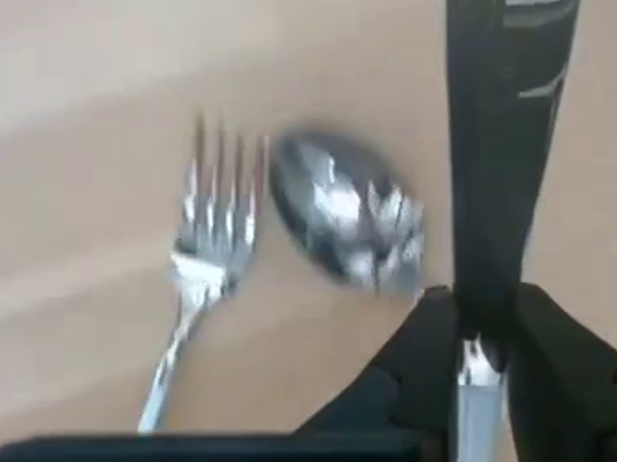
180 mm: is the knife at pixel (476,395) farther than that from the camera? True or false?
False.
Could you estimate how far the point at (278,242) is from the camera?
212 mm.
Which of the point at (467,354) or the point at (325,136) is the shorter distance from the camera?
The point at (467,354).
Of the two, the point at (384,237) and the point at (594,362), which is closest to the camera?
The point at (594,362).
